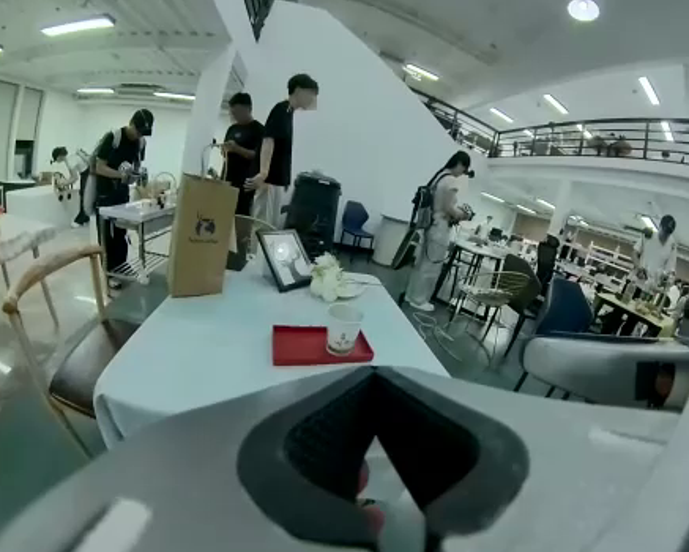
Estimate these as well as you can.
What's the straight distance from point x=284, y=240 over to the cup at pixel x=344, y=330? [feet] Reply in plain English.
That's roughly 1.4 feet.

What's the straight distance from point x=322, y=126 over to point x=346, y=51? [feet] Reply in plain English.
That's roughly 4.0 feet.

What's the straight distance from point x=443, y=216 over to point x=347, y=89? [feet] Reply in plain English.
That's roughly 7.7 feet.

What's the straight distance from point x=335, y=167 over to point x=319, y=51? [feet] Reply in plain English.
That's roughly 5.6 feet.

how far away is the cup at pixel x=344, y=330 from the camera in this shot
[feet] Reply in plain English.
It's roughly 1.4 feet from the lens.

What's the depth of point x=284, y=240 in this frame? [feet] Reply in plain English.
Maybe 2.5 feet.

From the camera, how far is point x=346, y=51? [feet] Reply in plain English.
About 8.2 feet from the camera.

